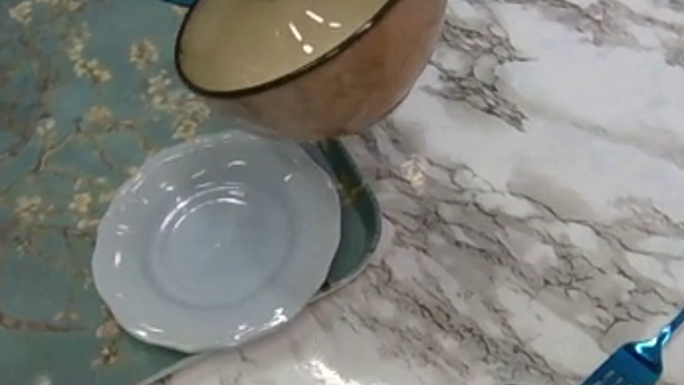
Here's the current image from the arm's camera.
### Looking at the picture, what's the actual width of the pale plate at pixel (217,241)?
Best guess: 150mm.

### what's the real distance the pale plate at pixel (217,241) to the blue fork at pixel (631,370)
Around 240mm, point to point.

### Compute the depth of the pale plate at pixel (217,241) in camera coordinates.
Looks like 466mm.

